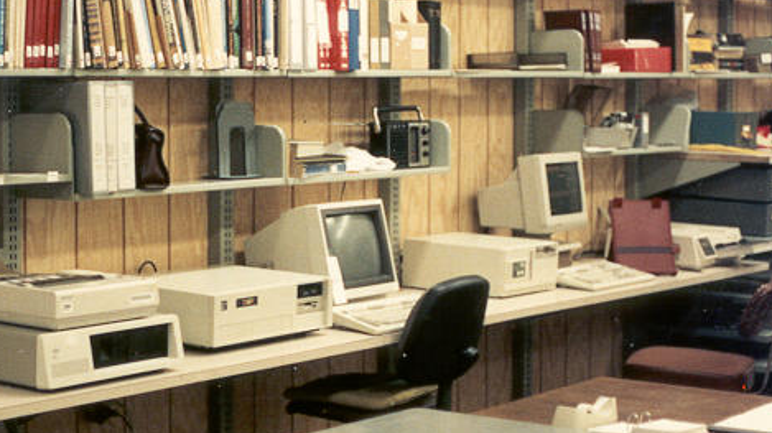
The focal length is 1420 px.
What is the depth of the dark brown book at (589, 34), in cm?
567.2
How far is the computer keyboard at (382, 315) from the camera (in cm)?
429.3
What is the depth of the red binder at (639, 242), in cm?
561.7
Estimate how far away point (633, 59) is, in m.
5.926
